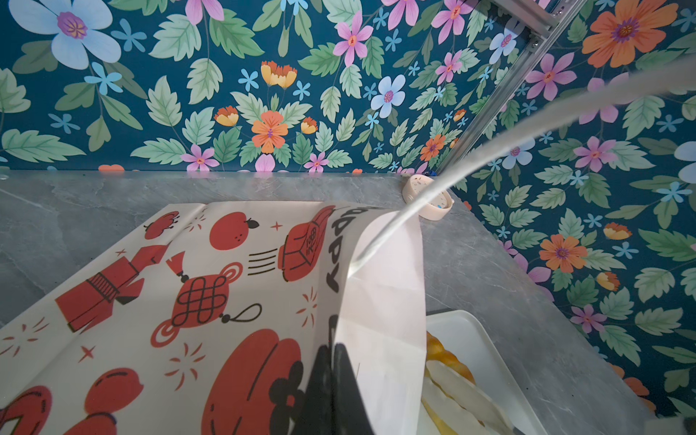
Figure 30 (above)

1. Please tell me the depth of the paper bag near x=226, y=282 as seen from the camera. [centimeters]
19.0 centimetres
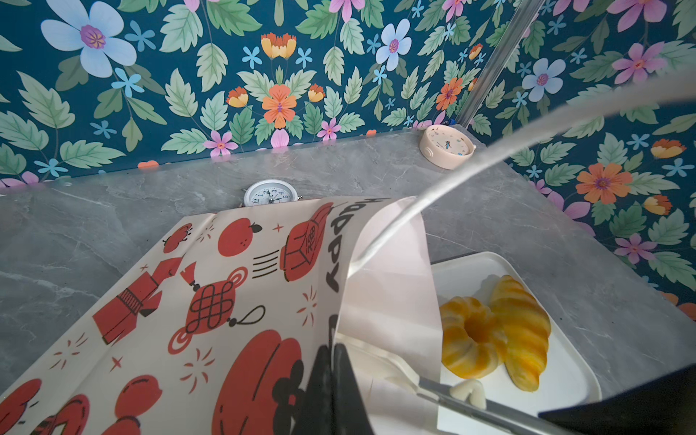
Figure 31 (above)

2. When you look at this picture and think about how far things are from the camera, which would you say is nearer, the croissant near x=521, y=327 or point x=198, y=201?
the croissant near x=521, y=327
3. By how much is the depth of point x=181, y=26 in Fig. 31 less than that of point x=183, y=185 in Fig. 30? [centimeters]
6.7 centimetres
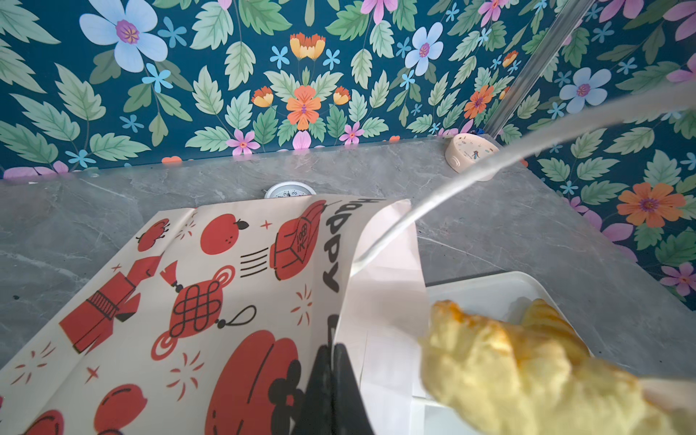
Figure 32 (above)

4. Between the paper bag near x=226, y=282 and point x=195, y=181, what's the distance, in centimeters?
30.0 centimetres
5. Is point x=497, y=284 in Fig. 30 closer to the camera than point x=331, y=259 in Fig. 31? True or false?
false
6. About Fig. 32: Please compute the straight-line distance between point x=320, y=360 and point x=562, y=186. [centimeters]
81.2 centimetres
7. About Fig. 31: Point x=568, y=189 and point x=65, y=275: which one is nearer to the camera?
point x=65, y=275
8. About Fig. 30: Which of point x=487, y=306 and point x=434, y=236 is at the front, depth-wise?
point x=487, y=306
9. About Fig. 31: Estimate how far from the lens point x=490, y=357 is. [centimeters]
28.6 centimetres
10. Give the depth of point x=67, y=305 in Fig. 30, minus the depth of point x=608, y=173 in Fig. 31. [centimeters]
-31.9 centimetres
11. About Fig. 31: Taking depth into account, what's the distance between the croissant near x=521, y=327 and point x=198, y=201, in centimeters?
51.0 centimetres
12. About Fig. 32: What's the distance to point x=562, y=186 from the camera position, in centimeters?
62.2 centimetres
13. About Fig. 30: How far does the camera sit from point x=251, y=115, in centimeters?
43.9 centimetres
